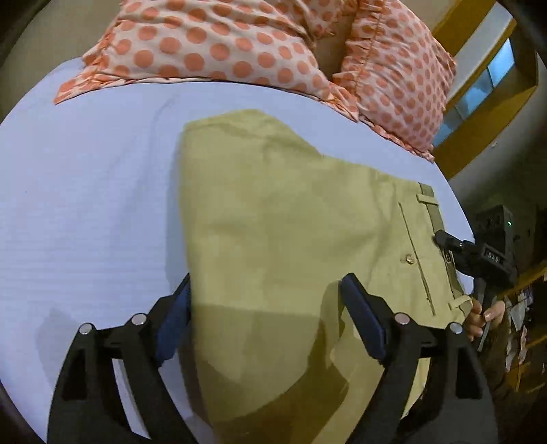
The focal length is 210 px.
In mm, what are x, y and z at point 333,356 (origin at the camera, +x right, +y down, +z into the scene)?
(38, 82, 107)

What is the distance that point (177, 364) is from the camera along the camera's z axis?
87 mm

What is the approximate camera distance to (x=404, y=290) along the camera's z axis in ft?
0.515

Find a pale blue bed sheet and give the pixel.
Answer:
(85,205)

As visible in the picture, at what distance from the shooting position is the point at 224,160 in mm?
152

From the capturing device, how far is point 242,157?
0.160 m

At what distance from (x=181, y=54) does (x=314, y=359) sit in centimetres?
34.5

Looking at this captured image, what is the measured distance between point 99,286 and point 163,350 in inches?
2.54

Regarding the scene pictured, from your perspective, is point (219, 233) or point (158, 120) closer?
point (219, 233)

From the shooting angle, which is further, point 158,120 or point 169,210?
point 158,120

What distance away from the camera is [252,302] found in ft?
0.349

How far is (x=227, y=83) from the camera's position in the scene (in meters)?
0.249

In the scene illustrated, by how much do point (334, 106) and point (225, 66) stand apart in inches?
8.82

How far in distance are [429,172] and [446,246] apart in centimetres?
38.8

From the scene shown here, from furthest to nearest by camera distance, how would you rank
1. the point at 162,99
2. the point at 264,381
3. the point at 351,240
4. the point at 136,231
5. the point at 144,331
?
1. the point at 162,99
2. the point at 351,240
3. the point at 136,231
4. the point at 264,381
5. the point at 144,331

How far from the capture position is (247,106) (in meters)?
0.230

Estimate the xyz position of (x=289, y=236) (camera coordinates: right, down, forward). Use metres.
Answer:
(0.011, 0.008, 0.140)

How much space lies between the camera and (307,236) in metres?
0.145
